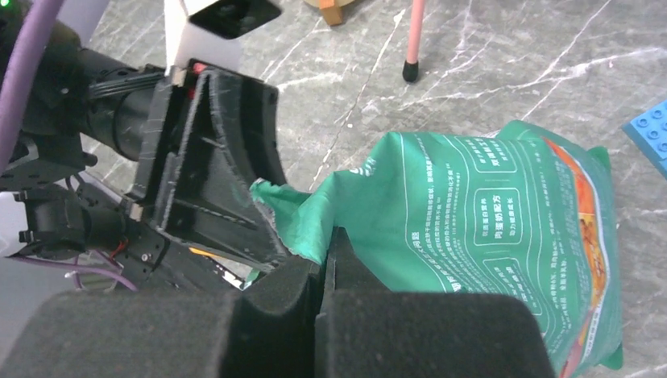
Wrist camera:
The distance from the camera to the point at (486, 117) is 0.42 m.
The distance of the point at (493, 123) from the point at (626, 354) is about 0.28 m.
Seen from the camera, the point at (629, 193) lies at a depth of 0.37 m.
Looking through the camera, the point at (493, 123) is about 0.42 m away.
Measured point to point, the point at (103, 70) and the point at (486, 117) are 0.39 m apart.
The point at (379, 102) sits 0.46 m from the camera.
The point at (626, 354) lies at roughly 0.35 m from the camera.
Between the point at (103, 70) and the point at (642, 326), the one that lies farther from the camera is the point at (642, 326).
